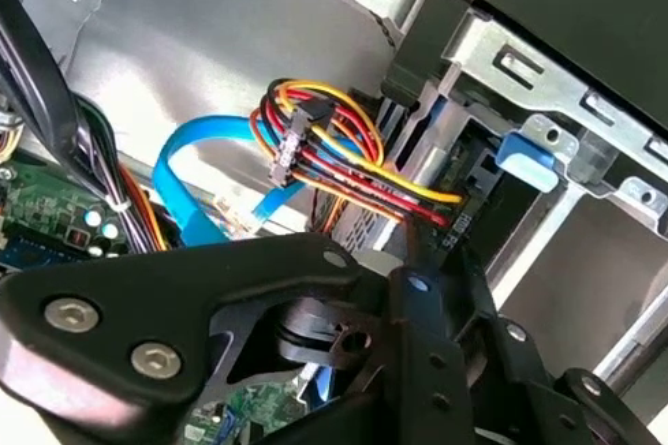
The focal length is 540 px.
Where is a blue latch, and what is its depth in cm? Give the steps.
Location: (529, 156)
Edges: (500, 145), (559, 180)
Apparent size = √((559 - 500)² + (180 - 145)²) = 69 px
True size ≈ 1.8 cm
Distance from the camera = focal length · true size / apparent size = 540 · 1.8 / 69 = 14.1 cm
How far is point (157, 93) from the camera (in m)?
0.269
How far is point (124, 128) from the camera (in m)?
0.274
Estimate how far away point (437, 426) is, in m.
0.080
